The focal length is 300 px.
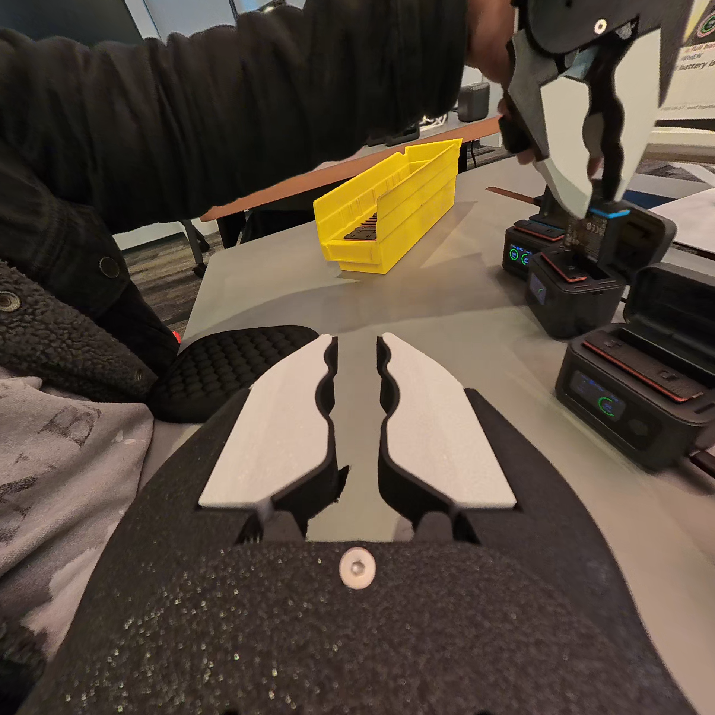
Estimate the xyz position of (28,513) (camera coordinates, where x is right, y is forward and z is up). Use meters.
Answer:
(-0.189, 0.172, -0.090)

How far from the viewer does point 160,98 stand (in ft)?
0.779

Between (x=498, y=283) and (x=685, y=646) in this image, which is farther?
(x=498, y=283)

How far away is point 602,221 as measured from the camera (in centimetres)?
21.2

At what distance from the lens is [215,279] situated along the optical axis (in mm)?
560

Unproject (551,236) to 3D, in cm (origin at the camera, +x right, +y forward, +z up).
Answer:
(18.9, 29.3, 11.8)

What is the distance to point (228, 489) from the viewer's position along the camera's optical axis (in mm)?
65

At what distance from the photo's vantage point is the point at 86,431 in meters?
0.218

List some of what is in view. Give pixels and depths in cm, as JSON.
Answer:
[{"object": "yellow bin", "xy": [418, 193], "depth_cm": 43.1}, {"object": "blue-topped battery", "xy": [592, 228], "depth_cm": 22.4}]

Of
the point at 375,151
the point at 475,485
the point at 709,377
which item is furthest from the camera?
the point at 375,151

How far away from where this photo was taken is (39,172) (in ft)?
0.804

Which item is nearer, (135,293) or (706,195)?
(135,293)

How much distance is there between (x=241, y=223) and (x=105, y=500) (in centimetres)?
114.9

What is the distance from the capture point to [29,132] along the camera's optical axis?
23.0 centimetres

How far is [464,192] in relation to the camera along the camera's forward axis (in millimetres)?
613

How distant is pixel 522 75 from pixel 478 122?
60.6 centimetres

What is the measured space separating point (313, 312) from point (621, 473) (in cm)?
32.8

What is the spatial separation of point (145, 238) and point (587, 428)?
4.466 metres
